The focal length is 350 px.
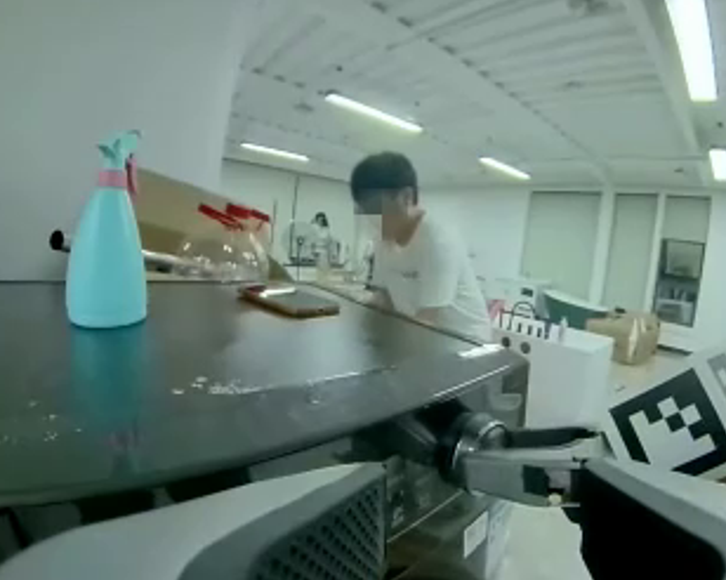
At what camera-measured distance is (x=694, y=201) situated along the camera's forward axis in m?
3.316

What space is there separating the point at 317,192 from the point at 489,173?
3.056m

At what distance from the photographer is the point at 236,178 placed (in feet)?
21.240

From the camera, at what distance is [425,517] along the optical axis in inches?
9.42

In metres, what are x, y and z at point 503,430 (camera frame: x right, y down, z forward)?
(0.114, 0.124, 0.276)

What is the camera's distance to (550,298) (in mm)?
4742

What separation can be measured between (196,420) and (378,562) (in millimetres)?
135

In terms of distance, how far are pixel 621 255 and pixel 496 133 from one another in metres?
2.542

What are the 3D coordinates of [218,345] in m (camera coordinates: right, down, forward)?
(-0.132, 0.049, 0.332)

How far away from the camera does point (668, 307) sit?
3627 millimetres

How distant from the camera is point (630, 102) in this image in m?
2.524

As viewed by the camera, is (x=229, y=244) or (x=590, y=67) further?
(x=590, y=67)

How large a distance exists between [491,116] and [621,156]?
82.14 inches

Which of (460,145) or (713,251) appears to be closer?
(713,251)

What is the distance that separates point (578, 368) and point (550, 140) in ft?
10.690

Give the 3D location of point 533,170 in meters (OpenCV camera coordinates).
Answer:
(2.424, -1.805, 4.624)

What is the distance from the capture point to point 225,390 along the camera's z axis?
240mm

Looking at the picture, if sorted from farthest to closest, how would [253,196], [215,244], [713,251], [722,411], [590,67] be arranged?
[253,196] → [713,251] → [590,67] → [215,244] → [722,411]

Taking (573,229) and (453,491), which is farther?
(573,229)

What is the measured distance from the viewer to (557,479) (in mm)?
172

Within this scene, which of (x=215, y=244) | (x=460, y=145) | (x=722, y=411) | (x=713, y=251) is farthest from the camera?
(x=460, y=145)

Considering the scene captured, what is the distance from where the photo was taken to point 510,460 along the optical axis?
0.656ft

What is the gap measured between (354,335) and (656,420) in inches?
12.05
